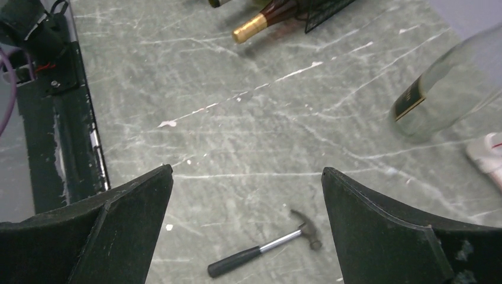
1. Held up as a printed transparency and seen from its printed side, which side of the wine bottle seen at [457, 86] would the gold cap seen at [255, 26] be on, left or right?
left
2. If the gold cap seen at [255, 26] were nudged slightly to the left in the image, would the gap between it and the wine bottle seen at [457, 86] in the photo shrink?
no
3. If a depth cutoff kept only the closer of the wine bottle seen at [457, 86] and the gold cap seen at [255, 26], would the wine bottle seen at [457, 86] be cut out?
no
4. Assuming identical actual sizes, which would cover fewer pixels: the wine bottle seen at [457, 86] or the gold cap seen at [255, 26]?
the gold cap
